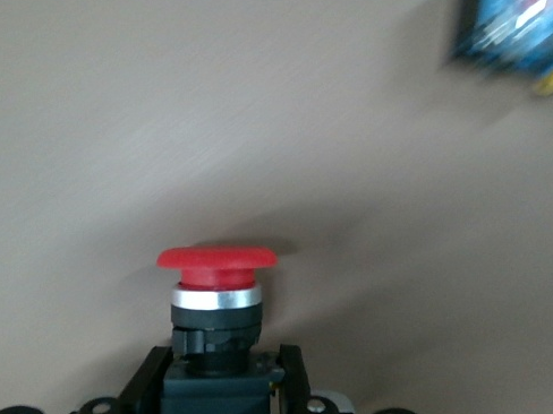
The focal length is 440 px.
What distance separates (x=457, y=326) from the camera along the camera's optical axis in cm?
17.1

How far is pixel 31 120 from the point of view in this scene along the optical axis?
15.4cm

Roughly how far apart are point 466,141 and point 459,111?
0.012 metres

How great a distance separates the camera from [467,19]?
0.490 feet

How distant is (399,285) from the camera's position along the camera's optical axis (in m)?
0.168

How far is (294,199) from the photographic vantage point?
0.535ft

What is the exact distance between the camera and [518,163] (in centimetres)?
16.7

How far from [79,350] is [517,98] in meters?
0.188

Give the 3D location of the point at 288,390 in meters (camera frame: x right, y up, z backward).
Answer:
(0.003, -0.054, -0.129)

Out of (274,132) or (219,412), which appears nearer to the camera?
(219,412)

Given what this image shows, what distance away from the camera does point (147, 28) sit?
155mm

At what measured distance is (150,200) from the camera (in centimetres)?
15.9

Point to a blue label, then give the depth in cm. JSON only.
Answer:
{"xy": [530, 14], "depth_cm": 14.1}

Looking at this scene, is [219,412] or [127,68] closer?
[219,412]

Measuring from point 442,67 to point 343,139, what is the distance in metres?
0.044

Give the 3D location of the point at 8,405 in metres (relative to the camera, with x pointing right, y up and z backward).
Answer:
(-0.103, -0.076, -0.162)

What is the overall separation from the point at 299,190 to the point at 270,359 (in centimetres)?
6.0

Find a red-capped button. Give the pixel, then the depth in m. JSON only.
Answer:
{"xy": [217, 302], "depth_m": 0.133}
